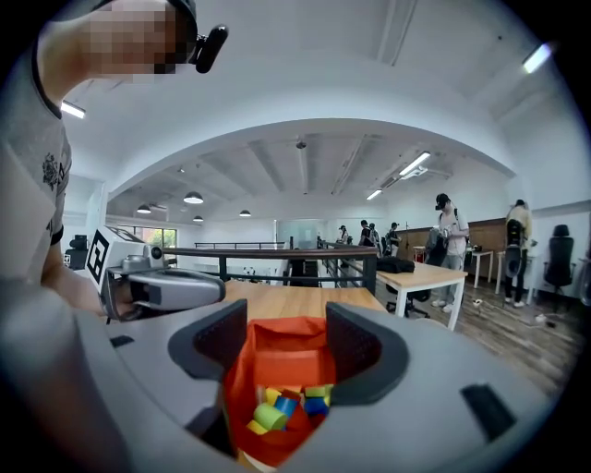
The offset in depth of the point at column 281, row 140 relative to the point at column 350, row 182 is -1.96 m.
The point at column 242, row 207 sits 6.08 m from the camera.
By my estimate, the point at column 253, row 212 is 6.04 m from the camera.
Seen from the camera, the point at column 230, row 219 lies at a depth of 6.03 m.
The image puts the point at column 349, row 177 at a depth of 4.65 m.
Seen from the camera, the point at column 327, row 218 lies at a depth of 5.58 m.
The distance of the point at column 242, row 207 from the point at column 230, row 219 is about 0.77 m.
